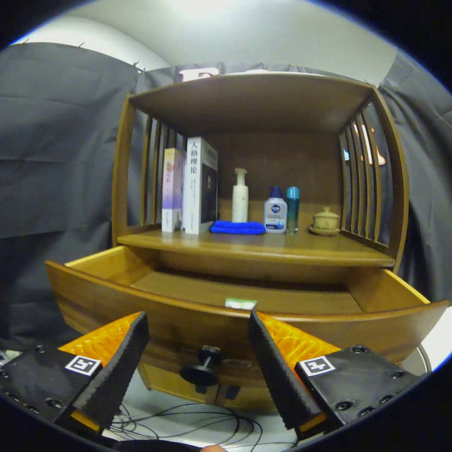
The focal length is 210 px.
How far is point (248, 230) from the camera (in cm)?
49.0
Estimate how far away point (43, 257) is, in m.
0.698
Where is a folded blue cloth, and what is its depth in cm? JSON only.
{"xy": [237, 228], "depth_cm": 49.9}
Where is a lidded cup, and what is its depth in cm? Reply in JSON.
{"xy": [326, 221], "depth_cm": 46.6}
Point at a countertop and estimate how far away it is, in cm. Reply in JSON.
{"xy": [299, 246], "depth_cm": 35.9}
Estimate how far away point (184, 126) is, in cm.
57.5
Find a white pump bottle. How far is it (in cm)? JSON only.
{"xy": [240, 196], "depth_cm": 54.9}
